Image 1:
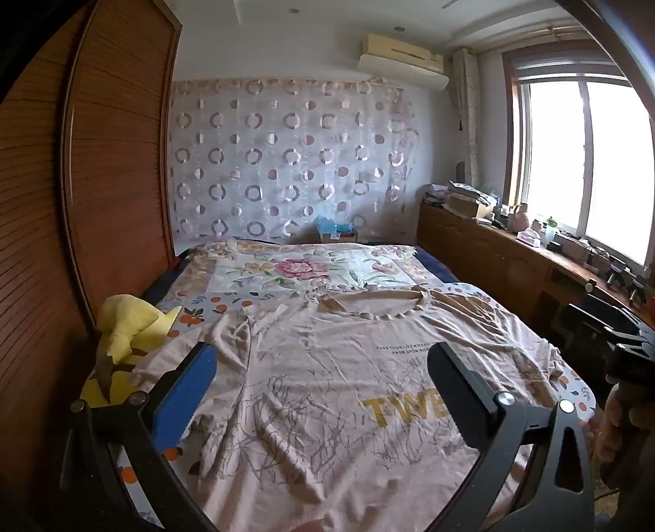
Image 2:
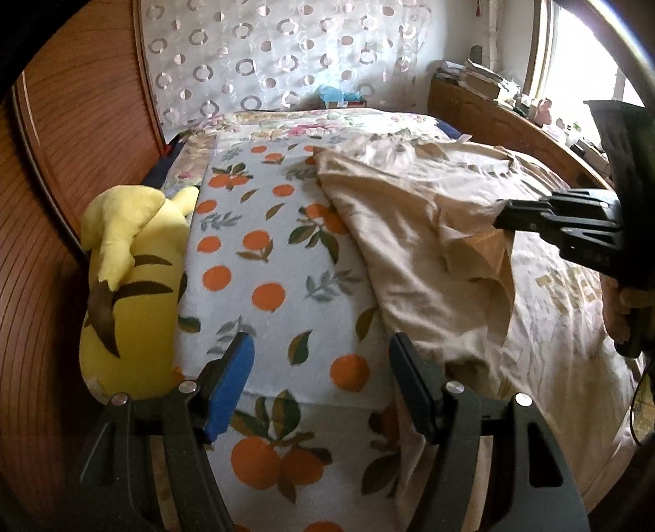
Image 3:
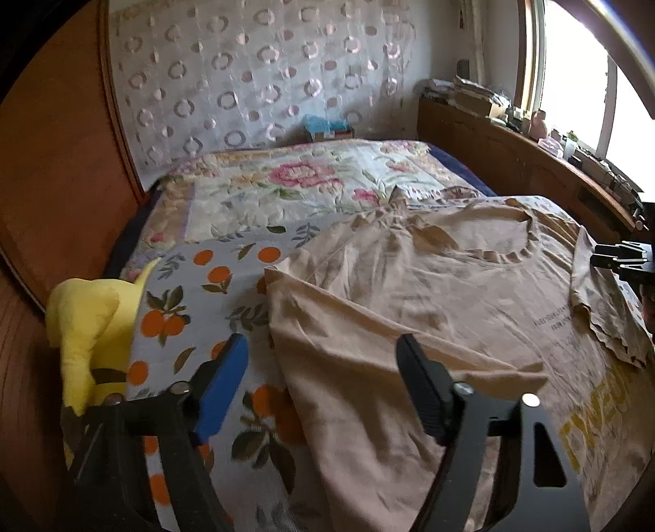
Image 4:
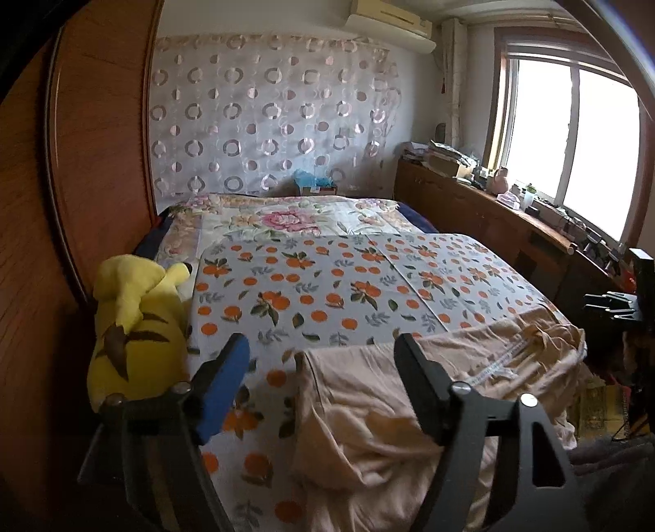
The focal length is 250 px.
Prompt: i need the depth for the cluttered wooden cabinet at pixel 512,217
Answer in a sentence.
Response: Seen from the camera, the cluttered wooden cabinet at pixel 512,217 lies at a depth of 1.18 m.

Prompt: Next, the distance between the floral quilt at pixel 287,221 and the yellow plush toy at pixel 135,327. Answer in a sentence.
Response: The vector from the floral quilt at pixel 287,221 to the yellow plush toy at pixel 135,327 has a length of 0.92 m.

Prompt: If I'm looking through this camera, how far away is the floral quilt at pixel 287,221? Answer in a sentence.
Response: Looking through the camera, the floral quilt at pixel 287,221 is about 1.17 m away.

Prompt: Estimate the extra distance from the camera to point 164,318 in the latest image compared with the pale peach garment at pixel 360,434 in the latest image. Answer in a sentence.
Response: The difference in camera distance, point 164,318 in the latest image minus the pale peach garment at pixel 360,434 in the latest image, is 0.23 m.

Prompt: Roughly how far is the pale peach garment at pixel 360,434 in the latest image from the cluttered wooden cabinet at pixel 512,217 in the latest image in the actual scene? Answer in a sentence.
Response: The cluttered wooden cabinet at pixel 512,217 in the latest image lies at a distance from the pale peach garment at pixel 360,434 in the latest image of about 1.58 m.

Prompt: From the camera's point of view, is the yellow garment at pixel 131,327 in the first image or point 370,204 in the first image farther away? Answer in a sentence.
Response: Of point 370,204 in the first image and the yellow garment at pixel 131,327 in the first image, the more remote from the camera is point 370,204 in the first image.

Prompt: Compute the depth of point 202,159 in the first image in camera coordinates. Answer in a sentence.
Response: The camera sees point 202,159 in the first image at a depth of 1.71 m.

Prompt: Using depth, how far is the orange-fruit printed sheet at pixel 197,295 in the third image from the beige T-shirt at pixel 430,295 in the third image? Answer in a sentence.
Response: As the crow flies, the orange-fruit printed sheet at pixel 197,295 in the third image to the beige T-shirt at pixel 430,295 in the third image is 0.18 m.

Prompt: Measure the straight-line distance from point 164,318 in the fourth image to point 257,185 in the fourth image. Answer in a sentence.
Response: Taking depth into account, point 164,318 in the fourth image and point 257,185 in the fourth image are 1.75 m apart.

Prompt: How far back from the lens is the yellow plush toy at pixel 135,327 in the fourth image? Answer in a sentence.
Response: The camera depth at the yellow plush toy at pixel 135,327 in the fourth image is 0.33 m.

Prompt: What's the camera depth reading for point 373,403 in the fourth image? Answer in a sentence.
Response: Point 373,403 in the fourth image is at a depth of 0.19 m.

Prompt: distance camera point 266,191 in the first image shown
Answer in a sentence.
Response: By my estimate, point 266,191 in the first image shown is 1.94 m from the camera.

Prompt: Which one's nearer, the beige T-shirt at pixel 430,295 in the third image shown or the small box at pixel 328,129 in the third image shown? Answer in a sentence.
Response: Of the small box at pixel 328,129 in the third image shown and the beige T-shirt at pixel 430,295 in the third image shown, the one nearer the lens is the beige T-shirt.

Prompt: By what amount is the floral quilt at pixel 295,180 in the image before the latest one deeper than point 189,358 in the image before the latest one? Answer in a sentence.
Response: Behind point 189,358 in the image before the latest one, at a greater camera distance, sits the floral quilt at pixel 295,180 in the image before the latest one, by 0.72 m.

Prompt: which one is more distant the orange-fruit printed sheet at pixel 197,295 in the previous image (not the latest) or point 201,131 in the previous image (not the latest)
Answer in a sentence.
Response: Of the orange-fruit printed sheet at pixel 197,295 in the previous image (not the latest) and point 201,131 in the previous image (not the latest), the one with the larger depth is point 201,131 in the previous image (not the latest).

